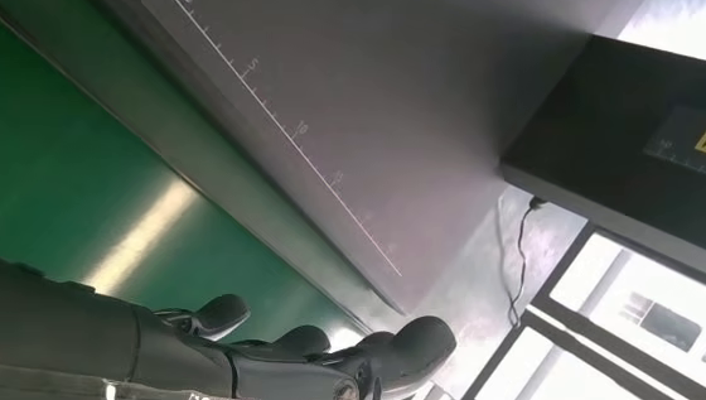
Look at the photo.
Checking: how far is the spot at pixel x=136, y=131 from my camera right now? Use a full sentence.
The spot at pixel x=136, y=131 appears at a camera distance of 258 mm.
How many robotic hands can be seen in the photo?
There is one robotic hand in view.
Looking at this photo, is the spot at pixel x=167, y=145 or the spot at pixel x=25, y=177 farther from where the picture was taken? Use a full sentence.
Out of the spot at pixel x=167, y=145 and the spot at pixel x=25, y=177, the one further from the camera is the spot at pixel x=167, y=145.
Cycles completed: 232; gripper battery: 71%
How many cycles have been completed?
232 cycles have been completed.
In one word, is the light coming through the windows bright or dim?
Bright
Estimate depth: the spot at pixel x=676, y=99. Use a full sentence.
The spot at pixel x=676, y=99 appears at a camera distance of 432 mm.
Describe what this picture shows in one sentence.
A dark robotic hand reaches in along the bottom of a tilted view of a green surface, a grey panel with a printed ruler scale, a black box-like object and bright windows.
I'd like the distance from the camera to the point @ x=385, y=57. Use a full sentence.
The picture puts the point @ x=385, y=57 at a depth of 310 mm.
